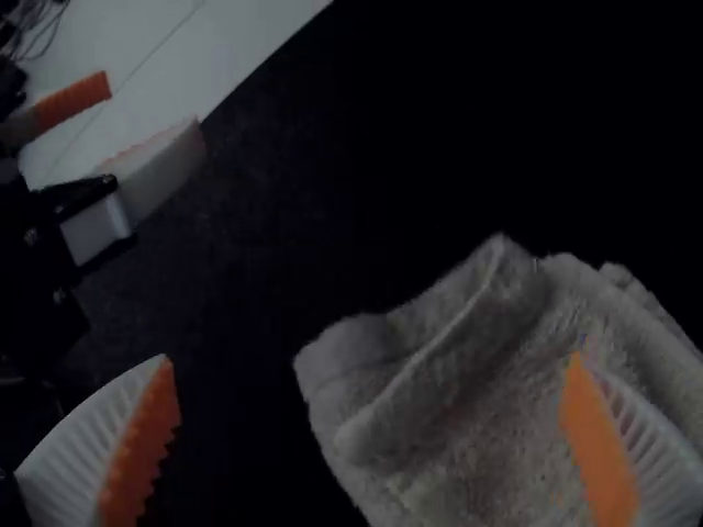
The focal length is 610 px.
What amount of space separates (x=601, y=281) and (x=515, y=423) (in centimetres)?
5.4

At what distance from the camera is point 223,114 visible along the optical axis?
0.36 m

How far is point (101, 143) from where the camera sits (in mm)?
472

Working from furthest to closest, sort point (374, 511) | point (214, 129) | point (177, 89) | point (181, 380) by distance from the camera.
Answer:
point (177, 89)
point (214, 129)
point (181, 380)
point (374, 511)

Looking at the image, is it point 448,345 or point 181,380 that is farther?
point 181,380

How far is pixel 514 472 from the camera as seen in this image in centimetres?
16.2

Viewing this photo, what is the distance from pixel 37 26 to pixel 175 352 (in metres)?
0.97

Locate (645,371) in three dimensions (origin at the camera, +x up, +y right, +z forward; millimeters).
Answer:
(-30, 89, 168)

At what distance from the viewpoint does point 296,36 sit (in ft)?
1.19

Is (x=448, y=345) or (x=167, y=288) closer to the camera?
(x=448, y=345)

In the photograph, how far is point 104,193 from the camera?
154 millimetres

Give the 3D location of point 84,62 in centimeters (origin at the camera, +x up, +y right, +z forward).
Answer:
(25.6, -33.1, 61.6)

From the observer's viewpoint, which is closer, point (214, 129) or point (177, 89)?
point (214, 129)

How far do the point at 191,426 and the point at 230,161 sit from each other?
15.2cm

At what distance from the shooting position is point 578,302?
175mm

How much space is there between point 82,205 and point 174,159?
3.2cm

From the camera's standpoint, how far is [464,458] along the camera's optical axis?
16.4 centimetres

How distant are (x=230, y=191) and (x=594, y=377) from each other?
24.8 centimetres

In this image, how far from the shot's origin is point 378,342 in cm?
16.5

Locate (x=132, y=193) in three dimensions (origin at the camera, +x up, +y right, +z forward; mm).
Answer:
(23, -64, 159)

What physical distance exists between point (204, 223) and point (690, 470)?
284 mm

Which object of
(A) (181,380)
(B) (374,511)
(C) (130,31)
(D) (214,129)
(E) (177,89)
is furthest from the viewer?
(C) (130,31)

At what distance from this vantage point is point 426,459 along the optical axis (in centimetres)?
16.3
